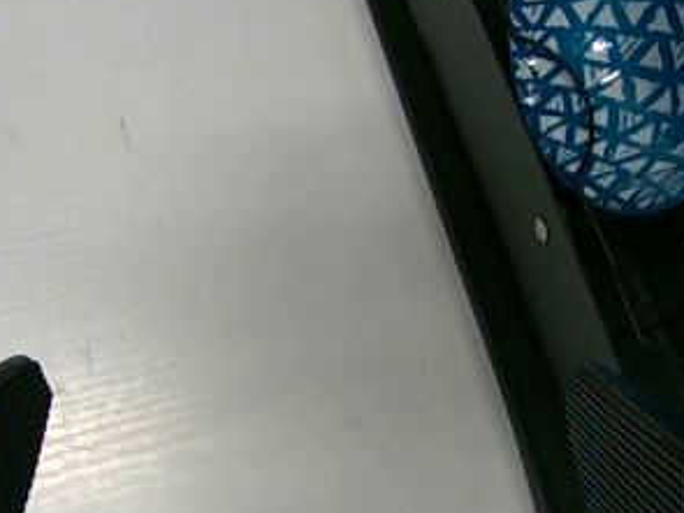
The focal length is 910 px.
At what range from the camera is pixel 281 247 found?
14.79 inches

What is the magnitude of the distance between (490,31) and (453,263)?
11.8 cm

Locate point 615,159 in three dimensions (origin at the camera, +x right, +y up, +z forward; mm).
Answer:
(100, 36, 332)

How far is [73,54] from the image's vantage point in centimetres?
38.8

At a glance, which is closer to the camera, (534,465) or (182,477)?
(534,465)

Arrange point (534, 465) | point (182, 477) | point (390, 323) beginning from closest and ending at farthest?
1. point (534, 465)
2. point (182, 477)
3. point (390, 323)

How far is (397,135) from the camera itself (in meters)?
0.40

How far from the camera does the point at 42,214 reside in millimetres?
367

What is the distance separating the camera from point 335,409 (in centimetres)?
36.0

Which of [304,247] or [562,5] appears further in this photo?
[304,247]

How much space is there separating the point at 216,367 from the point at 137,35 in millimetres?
149

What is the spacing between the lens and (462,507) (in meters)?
0.35

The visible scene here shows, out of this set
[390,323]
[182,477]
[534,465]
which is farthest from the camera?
[390,323]

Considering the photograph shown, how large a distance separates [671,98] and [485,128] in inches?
2.40

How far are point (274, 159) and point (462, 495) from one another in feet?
0.52

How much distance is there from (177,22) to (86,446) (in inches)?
7.27

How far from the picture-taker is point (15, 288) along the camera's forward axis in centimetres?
35.8

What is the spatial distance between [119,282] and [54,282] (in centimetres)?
2.5

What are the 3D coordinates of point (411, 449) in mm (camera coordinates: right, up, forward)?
(27, -76, 359)

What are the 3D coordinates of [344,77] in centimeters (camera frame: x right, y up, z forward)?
(0.1, 7.8, 40.0)

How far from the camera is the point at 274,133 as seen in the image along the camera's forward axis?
389 millimetres

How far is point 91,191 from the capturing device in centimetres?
37.3

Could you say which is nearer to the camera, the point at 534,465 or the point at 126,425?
the point at 534,465
